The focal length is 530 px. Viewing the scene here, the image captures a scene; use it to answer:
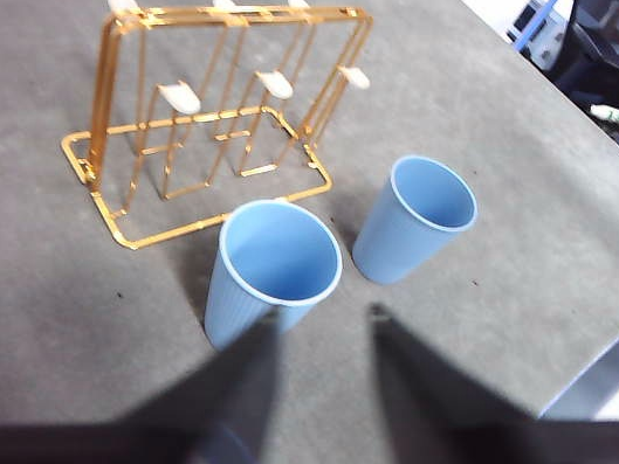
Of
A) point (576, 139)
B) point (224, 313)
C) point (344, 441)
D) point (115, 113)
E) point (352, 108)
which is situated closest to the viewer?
point (224, 313)

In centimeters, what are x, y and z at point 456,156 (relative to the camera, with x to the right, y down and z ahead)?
(19.5, -10.1, 69.5)

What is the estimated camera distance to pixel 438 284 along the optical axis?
21.12 inches

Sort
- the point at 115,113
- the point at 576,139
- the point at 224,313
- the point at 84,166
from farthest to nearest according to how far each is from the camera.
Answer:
the point at 576,139 > the point at 115,113 > the point at 84,166 > the point at 224,313

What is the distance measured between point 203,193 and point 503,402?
435mm

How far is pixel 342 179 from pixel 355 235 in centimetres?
7.8

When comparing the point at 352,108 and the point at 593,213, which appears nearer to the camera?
the point at 352,108

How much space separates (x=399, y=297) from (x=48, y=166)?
0.331 meters

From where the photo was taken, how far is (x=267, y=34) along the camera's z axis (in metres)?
0.702

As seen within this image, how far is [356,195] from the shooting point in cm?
57.5

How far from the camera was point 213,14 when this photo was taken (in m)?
0.358

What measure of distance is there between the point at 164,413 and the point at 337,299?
400 mm

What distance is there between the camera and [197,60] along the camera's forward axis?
612 millimetres

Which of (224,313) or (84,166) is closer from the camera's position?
(224,313)

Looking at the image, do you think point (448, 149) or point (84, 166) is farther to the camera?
point (448, 149)

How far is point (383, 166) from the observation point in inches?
24.52

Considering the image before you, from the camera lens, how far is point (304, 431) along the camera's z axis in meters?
0.394

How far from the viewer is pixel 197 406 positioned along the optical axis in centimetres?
8.5

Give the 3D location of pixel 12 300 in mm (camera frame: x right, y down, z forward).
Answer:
(-205, 47, 377)

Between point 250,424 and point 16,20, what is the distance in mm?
584

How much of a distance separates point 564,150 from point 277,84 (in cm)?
56.4

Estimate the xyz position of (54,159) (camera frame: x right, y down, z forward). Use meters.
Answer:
(-0.217, -0.062, 0.459)

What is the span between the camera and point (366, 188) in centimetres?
58.8
